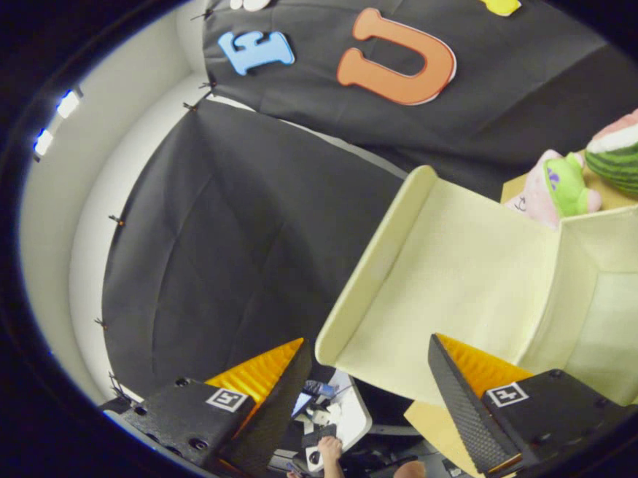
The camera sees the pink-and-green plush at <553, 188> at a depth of 0.25 m.
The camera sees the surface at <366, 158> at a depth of 0.86 m.
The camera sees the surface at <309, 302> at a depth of 0.84 m.
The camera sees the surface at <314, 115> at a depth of 0.78 m.
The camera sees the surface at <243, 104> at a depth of 0.88 m.
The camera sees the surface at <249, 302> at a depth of 0.83 m.
